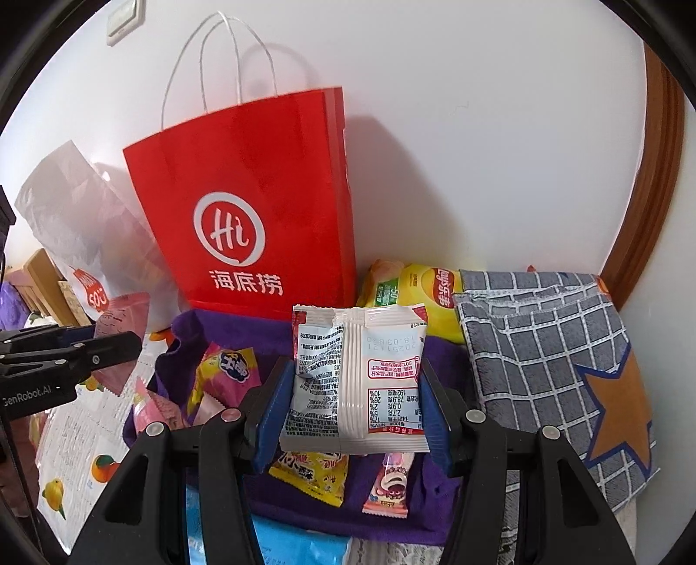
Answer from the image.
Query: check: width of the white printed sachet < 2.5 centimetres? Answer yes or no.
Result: No.
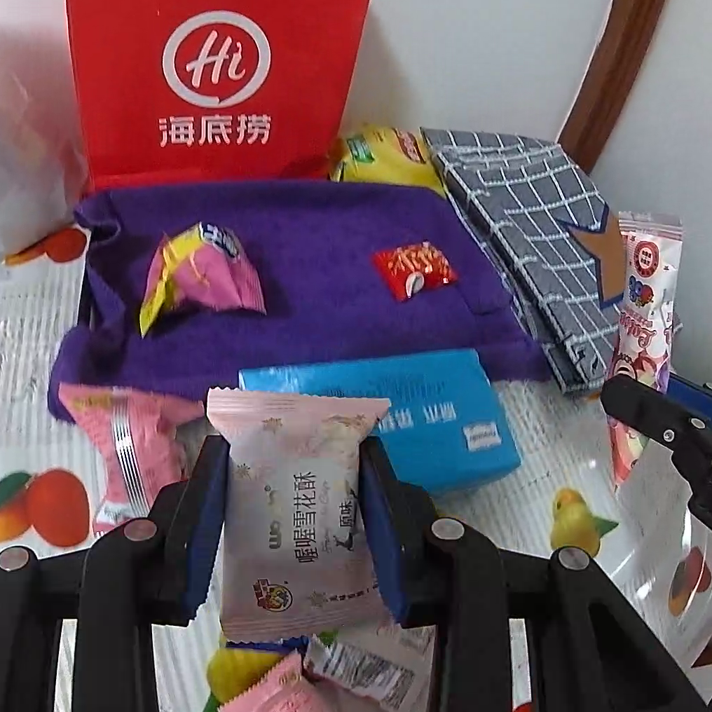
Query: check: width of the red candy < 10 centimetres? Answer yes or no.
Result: Yes.
